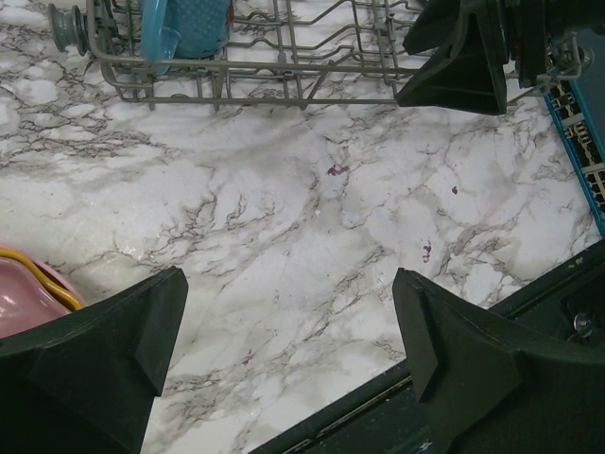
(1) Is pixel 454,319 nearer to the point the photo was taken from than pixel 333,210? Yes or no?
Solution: Yes
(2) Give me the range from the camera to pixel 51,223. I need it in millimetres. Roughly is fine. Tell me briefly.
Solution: Looks like 304 mm.
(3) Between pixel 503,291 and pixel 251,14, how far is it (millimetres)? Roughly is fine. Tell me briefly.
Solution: Close to 412 mm.
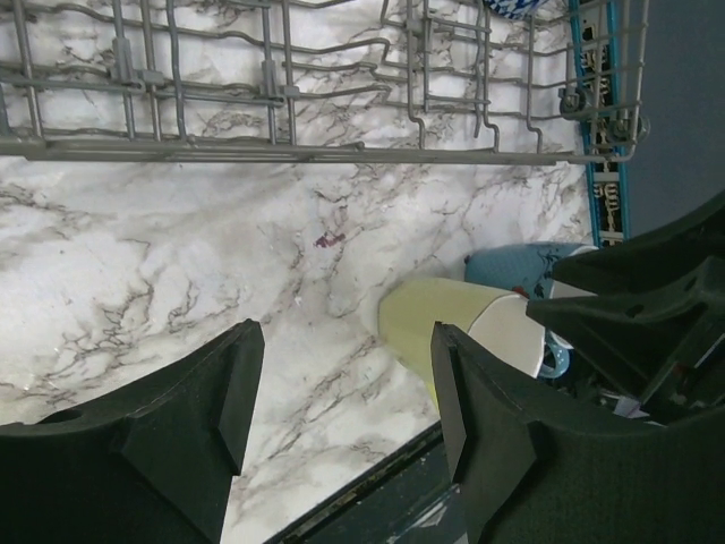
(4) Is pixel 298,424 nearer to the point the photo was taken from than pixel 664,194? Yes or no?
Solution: Yes
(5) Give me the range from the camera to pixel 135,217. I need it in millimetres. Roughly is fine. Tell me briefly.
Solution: Looks like 267 mm.
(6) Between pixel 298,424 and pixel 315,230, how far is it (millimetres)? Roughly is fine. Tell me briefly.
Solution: Close to 153 mm.
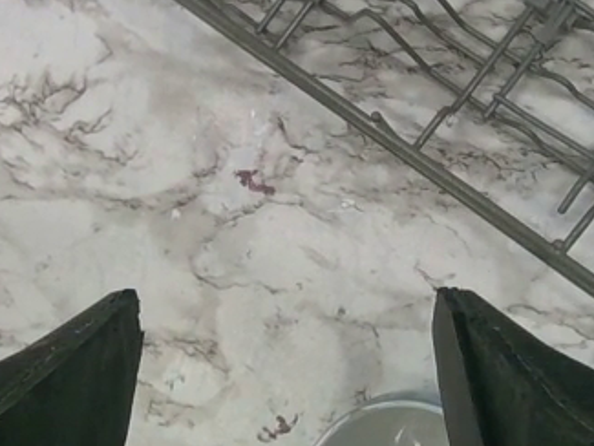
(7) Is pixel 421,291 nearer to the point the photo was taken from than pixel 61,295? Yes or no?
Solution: Yes
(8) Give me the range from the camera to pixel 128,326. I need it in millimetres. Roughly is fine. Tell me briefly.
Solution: Looks like 142 mm.
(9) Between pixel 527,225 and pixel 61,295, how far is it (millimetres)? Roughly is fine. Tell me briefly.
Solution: Close to 271 mm.
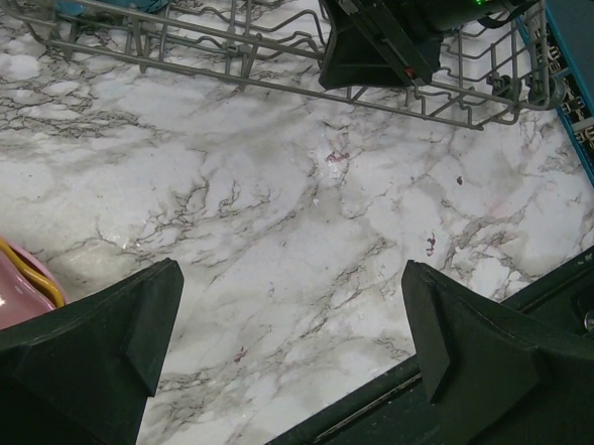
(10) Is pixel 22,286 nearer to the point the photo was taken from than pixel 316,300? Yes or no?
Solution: Yes
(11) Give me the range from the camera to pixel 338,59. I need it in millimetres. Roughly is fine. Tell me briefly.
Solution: Looks like 278 mm.
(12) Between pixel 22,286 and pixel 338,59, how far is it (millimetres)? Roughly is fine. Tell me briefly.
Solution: Close to 253 mm.
